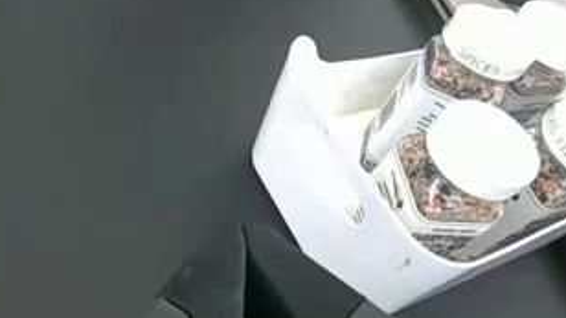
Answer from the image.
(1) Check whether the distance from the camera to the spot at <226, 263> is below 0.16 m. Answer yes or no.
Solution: Yes.
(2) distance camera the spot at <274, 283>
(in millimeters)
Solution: 80 mm.
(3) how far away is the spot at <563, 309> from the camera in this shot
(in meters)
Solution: 0.388 m.
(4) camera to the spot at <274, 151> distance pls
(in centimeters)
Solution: 33.4 cm.
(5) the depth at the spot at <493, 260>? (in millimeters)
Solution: 298 mm.
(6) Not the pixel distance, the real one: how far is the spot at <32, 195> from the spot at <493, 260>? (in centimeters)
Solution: 22.5 cm.
